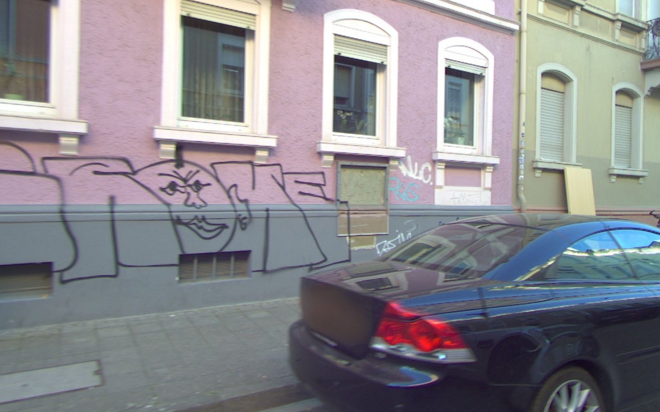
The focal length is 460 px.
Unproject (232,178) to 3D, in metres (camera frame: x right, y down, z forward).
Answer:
(-1.20, -0.32, 5.67)

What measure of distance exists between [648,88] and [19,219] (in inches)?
497

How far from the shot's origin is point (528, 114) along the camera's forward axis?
334 inches

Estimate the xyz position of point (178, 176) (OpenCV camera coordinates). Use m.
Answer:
(-1.75, -0.34, 5.34)

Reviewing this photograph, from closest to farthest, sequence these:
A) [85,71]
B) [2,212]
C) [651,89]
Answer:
[2,212]
[85,71]
[651,89]

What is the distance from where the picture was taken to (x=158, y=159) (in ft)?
17.3

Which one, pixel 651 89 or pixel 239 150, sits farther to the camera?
pixel 651 89

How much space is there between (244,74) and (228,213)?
176cm

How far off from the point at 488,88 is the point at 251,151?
4.56 metres

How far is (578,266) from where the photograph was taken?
3029mm

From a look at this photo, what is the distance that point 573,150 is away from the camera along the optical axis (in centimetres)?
924

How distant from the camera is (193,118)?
18.2 ft

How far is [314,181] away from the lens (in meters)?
6.29

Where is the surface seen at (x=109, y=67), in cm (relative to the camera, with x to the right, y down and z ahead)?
(-236, -143, 491)

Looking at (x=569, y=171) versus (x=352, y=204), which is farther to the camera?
(x=569, y=171)

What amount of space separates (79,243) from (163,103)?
1.71m

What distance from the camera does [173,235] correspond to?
5353 millimetres

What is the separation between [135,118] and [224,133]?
38.5 inches

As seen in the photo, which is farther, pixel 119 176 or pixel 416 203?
pixel 416 203

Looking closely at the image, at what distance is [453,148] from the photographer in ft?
25.5

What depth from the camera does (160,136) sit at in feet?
16.8

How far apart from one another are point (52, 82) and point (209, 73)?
1980 millimetres

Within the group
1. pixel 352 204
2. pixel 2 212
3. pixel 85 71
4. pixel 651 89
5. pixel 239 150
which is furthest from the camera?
pixel 651 89
